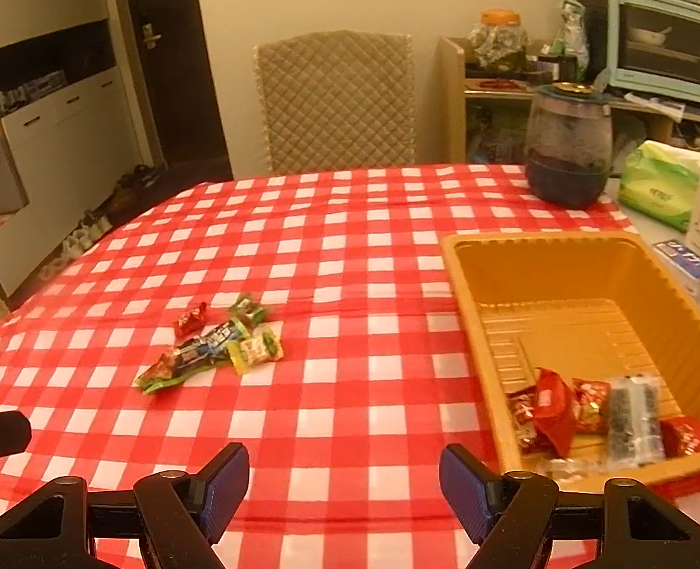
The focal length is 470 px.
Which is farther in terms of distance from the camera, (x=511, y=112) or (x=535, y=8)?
(x=511, y=112)

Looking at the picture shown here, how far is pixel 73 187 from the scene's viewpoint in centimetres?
233.0

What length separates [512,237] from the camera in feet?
1.385

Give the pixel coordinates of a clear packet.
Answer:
[631,421]

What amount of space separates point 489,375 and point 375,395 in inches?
4.24

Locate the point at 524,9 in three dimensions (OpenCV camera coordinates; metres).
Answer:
(0.524, -0.852, 1.201)

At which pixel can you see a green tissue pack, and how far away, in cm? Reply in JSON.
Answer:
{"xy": [656, 187], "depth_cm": 56.6}

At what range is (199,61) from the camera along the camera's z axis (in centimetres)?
279.3

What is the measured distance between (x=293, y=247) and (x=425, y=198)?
203 millimetres

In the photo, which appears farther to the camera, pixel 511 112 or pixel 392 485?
pixel 511 112

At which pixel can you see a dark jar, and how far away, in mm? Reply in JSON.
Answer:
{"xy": [568, 149], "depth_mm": 560}

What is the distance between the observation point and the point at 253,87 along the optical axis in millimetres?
1432

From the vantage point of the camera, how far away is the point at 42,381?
41.1 cm

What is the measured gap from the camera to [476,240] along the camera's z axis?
41.9 centimetres

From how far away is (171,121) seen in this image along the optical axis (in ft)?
10.042

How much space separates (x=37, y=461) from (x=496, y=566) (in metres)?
0.412

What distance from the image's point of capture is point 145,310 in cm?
48.7

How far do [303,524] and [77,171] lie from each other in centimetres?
271.0

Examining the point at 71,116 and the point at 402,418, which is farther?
the point at 71,116

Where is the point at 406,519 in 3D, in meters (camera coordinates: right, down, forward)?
(0.036, 0.147, 0.271)
